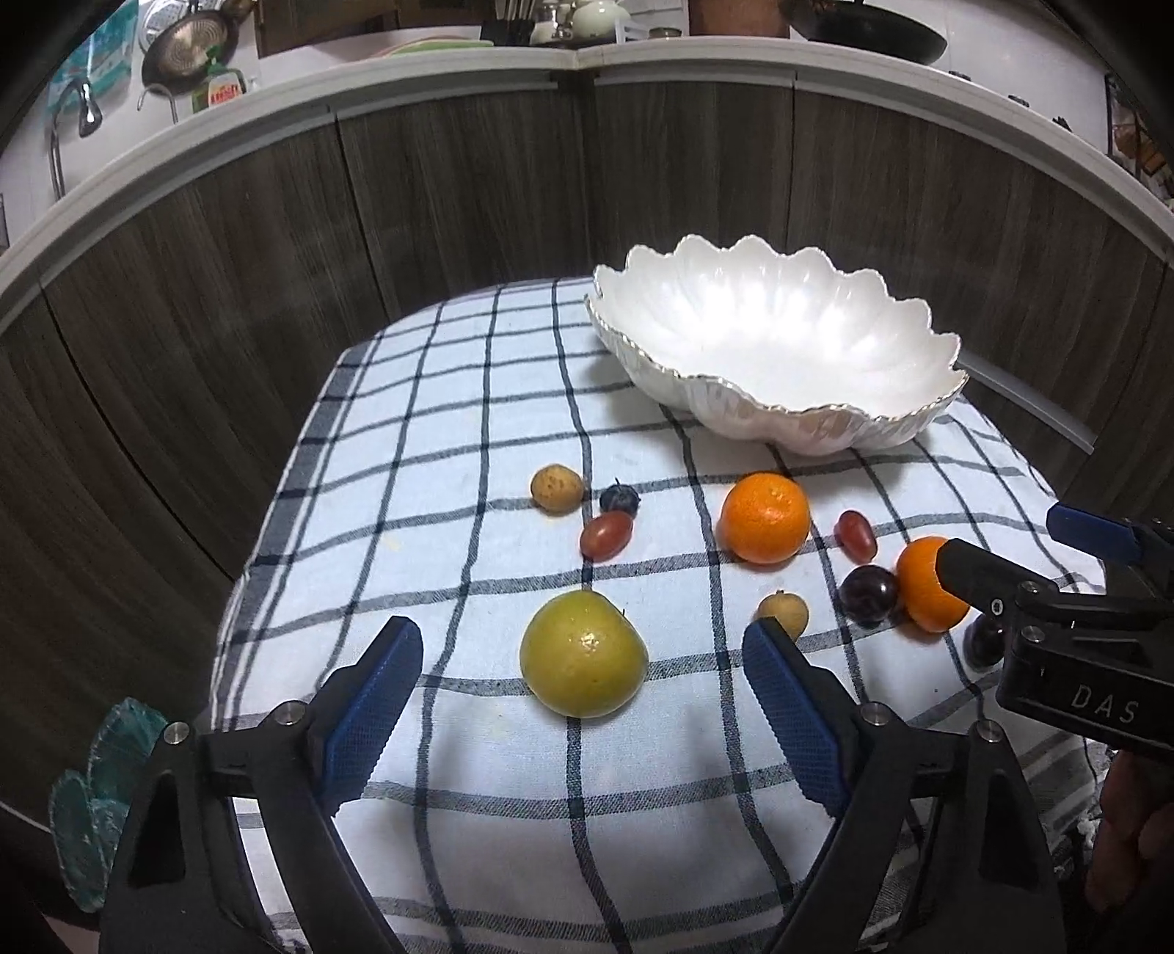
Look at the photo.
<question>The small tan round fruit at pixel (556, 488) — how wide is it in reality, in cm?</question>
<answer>roughly 2.8 cm</answer>
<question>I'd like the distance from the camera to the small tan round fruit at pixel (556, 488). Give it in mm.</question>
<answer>230 mm from the camera.</answer>
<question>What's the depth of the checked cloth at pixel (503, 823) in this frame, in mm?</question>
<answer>Its depth is about 135 mm.</answer>
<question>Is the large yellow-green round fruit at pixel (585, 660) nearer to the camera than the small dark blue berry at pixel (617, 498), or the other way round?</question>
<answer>The large yellow-green round fruit is the nearer one.</answer>
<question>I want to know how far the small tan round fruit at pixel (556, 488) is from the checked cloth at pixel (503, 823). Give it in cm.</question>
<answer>15.9 cm or so.</answer>
